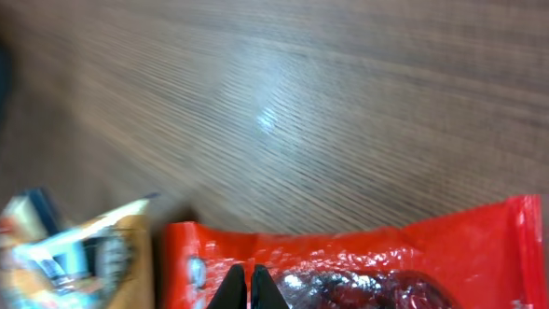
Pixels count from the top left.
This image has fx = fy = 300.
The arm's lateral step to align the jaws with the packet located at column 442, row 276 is 6.4 centimeters right.
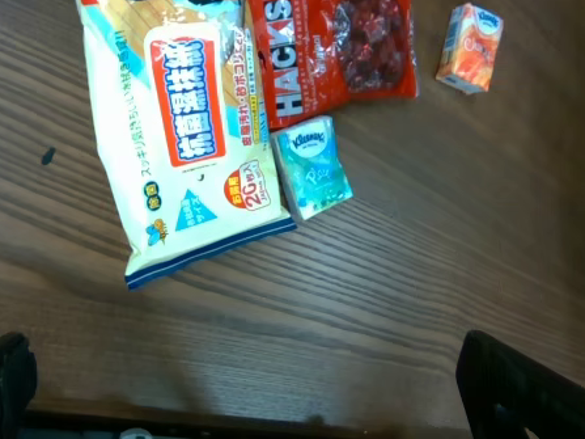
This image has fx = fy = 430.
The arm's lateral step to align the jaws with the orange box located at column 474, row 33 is 22.1 centimeters right.
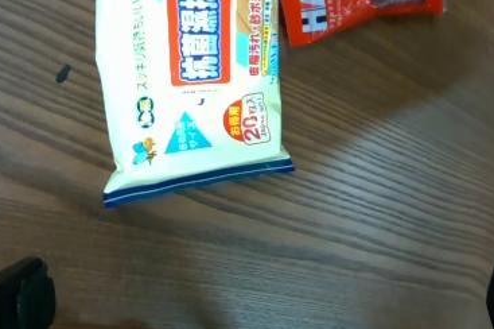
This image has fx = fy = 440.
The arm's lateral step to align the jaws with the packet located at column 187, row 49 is 5.3 centimeters left.
